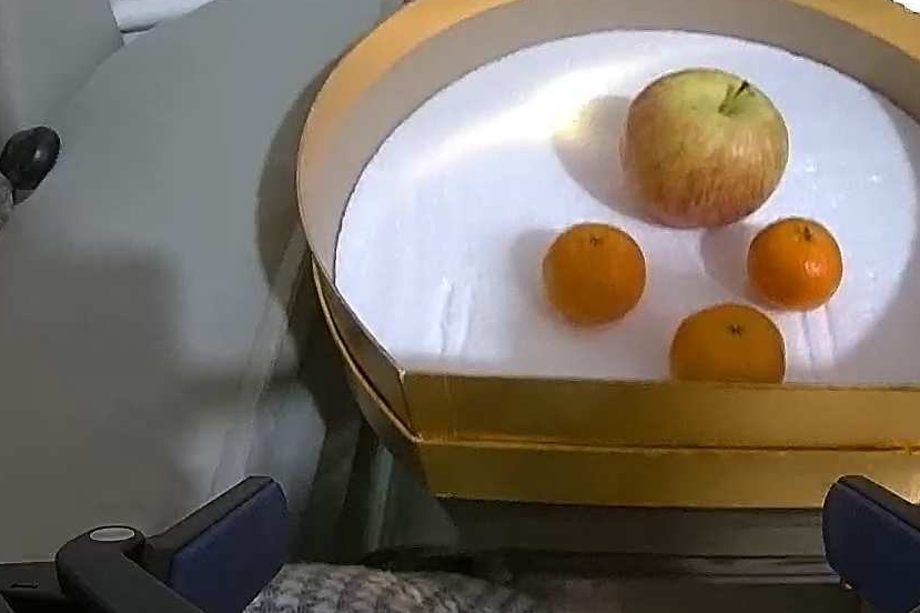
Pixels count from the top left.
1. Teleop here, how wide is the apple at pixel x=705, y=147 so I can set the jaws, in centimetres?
7.9 cm
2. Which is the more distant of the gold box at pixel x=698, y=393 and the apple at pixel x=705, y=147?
The apple
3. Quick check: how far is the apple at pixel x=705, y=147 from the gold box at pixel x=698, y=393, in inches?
5.3 in
